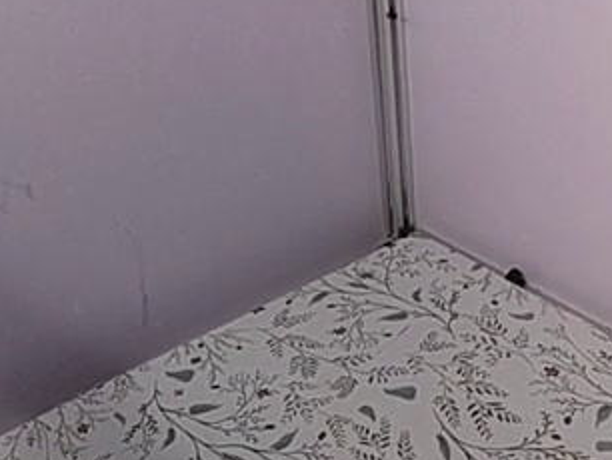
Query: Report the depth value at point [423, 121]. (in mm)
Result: ~818 millimeters
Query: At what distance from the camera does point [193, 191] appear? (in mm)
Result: ~748 millimeters
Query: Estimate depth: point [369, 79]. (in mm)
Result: ~826 millimeters
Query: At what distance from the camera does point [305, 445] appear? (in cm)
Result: ~56.5 centimeters
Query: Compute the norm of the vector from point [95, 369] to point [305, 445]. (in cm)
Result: ~30.0 centimeters
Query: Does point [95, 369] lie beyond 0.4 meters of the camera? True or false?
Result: true
